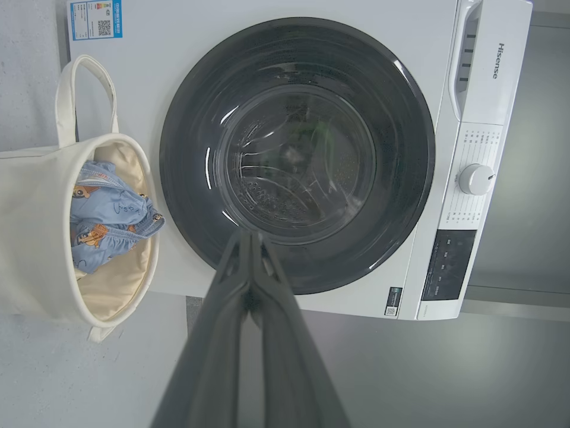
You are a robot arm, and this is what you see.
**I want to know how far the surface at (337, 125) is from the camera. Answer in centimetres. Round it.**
I'd say 55 cm.

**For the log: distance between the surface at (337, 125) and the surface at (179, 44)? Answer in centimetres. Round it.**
About 32 cm apart.

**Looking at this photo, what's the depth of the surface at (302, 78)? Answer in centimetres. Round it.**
52 cm from the camera.

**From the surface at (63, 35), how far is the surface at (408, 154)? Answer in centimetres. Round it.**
My estimate is 68 cm.

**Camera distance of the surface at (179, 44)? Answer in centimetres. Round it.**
About 50 cm from the camera.

